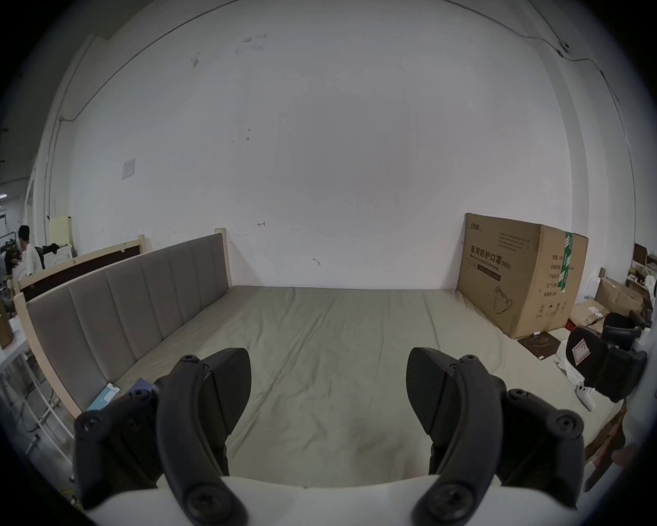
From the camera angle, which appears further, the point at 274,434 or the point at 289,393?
the point at 289,393

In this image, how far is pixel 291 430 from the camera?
1.180 feet

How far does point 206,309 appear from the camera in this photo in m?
0.907

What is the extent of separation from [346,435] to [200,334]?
670 mm

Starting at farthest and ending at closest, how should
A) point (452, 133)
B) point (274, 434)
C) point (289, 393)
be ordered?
1. point (452, 133)
2. point (289, 393)
3. point (274, 434)

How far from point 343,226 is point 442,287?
2.457 ft

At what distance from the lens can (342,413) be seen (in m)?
0.411

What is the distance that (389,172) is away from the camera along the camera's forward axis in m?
1.033

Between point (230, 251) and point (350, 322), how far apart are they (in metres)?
0.876

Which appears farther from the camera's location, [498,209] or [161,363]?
[498,209]

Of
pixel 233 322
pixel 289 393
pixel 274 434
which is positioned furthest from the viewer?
pixel 233 322

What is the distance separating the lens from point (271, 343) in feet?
2.250

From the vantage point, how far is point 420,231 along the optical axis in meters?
1.107

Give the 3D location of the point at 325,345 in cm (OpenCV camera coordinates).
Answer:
(-1.2, 29.3, 68.6)

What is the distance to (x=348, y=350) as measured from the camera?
65.8 cm

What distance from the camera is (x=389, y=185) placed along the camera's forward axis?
1052 mm

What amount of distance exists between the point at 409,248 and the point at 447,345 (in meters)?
0.635

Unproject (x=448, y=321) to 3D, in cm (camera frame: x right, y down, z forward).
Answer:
(54.6, 26.5, 79.8)

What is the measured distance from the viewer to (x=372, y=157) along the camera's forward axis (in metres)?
1.018

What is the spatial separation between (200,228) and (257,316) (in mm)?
777

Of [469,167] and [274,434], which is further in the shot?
[469,167]

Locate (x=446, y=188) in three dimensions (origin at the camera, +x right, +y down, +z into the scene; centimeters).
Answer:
(69.7, -43.9, 102.5)

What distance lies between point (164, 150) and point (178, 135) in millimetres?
162
